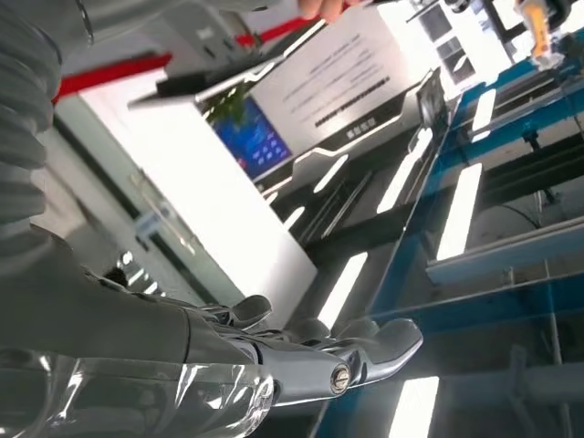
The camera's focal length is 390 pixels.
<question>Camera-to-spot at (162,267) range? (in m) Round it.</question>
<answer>4.0 m</answer>
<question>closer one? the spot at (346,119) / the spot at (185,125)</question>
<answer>the spot at (185,125)</answer>
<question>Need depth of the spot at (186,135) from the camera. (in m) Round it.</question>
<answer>3.8 m</answer>
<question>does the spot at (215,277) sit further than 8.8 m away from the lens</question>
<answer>no</answer>
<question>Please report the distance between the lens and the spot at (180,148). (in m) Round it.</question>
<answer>3.7 m</answer>
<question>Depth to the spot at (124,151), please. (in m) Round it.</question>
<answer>3.3 m</answer>
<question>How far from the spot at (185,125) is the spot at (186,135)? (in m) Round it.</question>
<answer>0.1 m</answer>
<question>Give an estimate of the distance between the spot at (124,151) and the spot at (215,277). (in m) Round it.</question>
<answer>1.3 m</answer>
